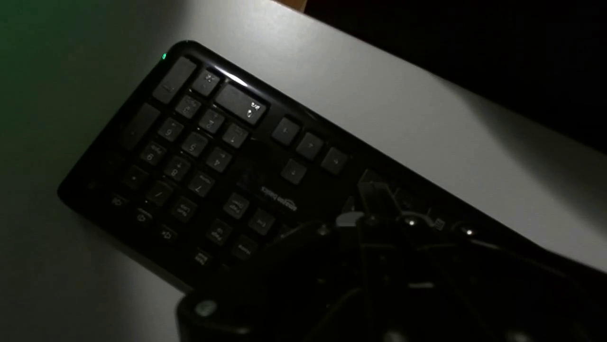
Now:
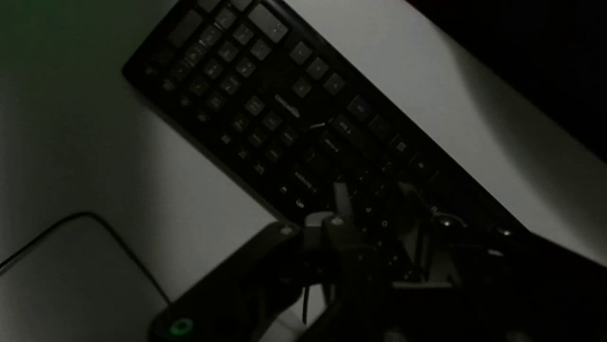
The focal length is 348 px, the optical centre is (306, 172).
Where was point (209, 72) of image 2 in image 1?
[172, 173]
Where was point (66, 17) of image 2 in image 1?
out of view
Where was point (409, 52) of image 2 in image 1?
[417, 110]
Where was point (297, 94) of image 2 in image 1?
[289, 181]
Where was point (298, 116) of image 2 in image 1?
[294, 209]
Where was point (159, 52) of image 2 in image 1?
[105, 160]
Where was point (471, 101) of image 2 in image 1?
[508, 153]
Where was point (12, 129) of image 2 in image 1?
out of view
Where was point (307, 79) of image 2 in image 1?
[298, 160]
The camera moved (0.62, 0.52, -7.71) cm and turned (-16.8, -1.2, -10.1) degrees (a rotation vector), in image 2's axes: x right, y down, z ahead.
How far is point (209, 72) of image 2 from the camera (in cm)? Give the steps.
In image 1: (172, 173)
Lens distortion: small
Corrected for the turn = (172, 173) rotated by (16.8, 1.2, 10.1) degrees = (185, 44)
Disparity in y = 44 − 72 = -28 px
Pixels from centre = 44 − 172 = -128 px
Depth = (focal length × move down − pixels from centre × move ahead) / disparity = (348 × 0.52 − (-128) × (-7.71)) / (-28) = (180.96 − 986.88) / (-28) = -805.92 / (-28) = 28.8 cm
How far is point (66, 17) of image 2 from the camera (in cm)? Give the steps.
In image 1: out of view, so can't triangulate
Depth ≈ 30.0 cm
